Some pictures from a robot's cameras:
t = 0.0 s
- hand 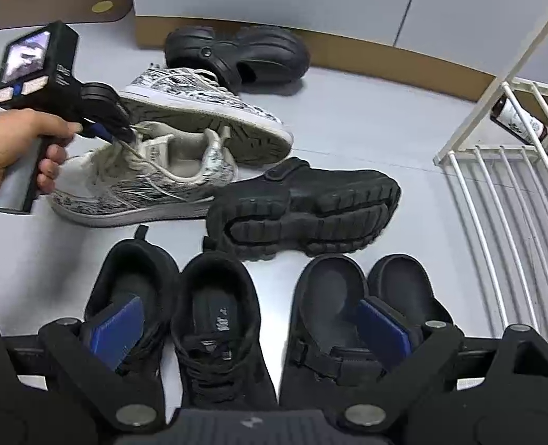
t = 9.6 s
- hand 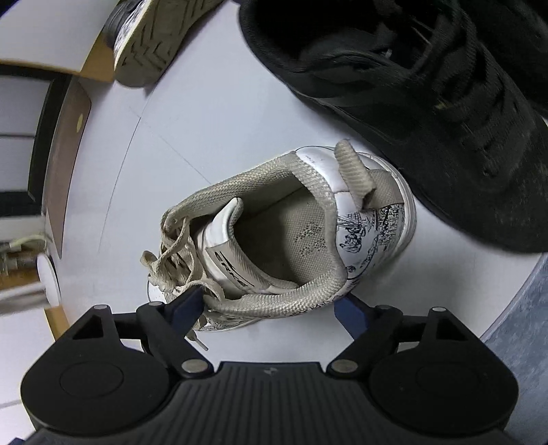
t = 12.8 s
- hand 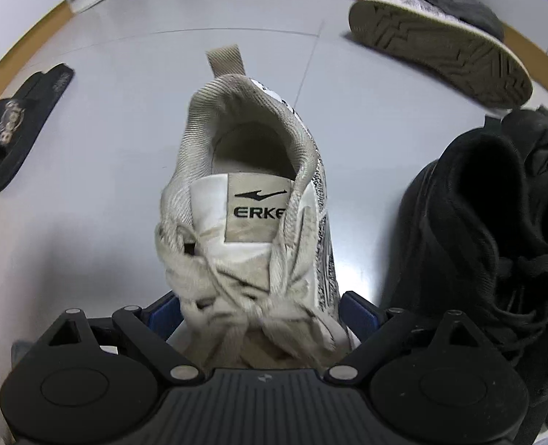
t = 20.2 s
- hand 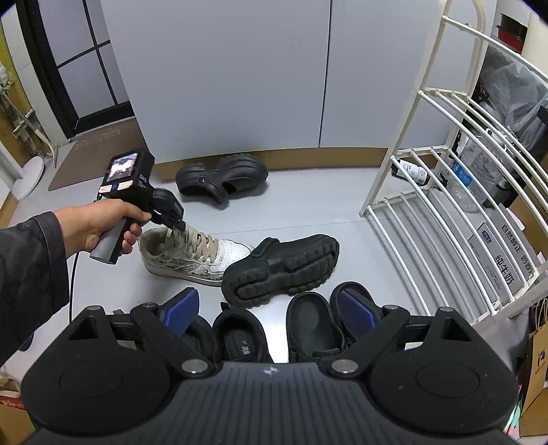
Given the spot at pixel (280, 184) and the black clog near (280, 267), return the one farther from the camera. the spot at pixel (280, 184)
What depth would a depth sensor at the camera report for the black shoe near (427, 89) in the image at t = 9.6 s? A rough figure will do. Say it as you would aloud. eighty-nine millimetres
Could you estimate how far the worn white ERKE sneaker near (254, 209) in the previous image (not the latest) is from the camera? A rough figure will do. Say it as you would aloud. one hundred twenty millimetres
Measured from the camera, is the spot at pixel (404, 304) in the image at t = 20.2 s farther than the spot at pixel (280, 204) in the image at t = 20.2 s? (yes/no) no
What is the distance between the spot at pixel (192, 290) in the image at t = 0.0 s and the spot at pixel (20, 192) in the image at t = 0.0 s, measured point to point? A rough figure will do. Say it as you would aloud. two hundred twenty-six millimetres
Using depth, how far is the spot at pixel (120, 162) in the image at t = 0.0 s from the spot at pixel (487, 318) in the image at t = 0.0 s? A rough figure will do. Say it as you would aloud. five hundred eighty-five millimetres
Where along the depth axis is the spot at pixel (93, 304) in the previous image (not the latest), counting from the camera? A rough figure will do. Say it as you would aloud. two hundred eighteen millimetres
